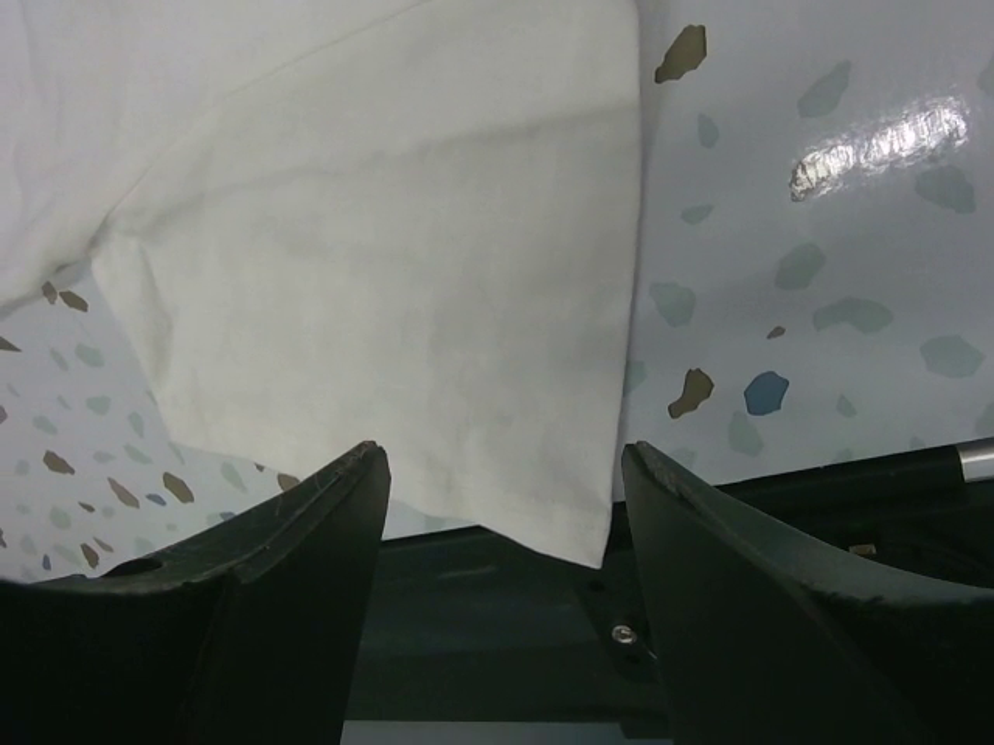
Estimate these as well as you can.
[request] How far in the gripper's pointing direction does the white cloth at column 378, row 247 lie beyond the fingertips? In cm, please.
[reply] About 7.9 cm
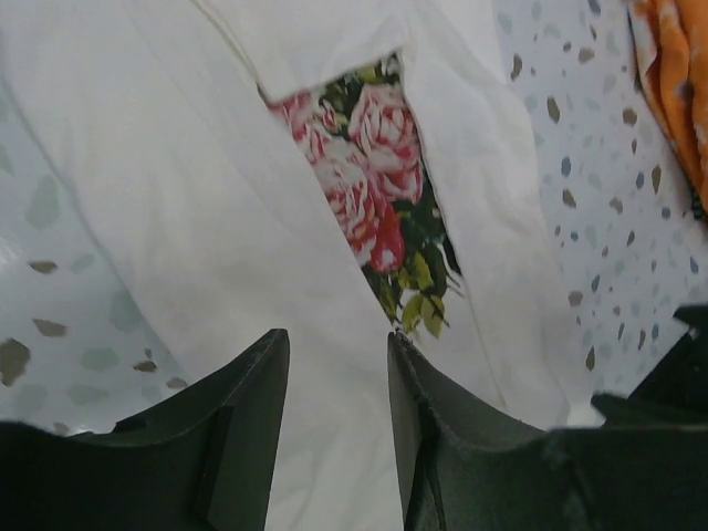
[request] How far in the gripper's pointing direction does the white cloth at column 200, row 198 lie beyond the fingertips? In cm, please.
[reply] About 9.2 cm
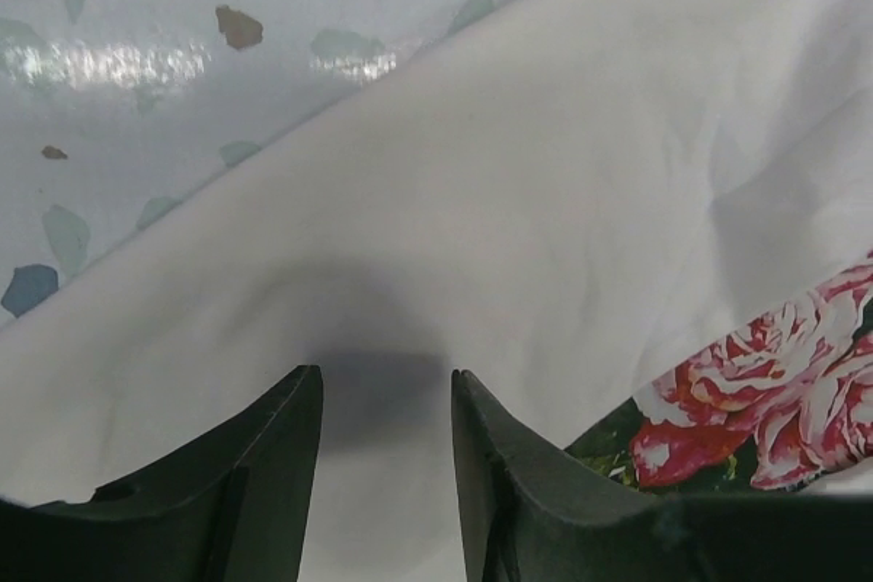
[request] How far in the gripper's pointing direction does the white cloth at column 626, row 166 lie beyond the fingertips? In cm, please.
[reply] About 4.6 cm
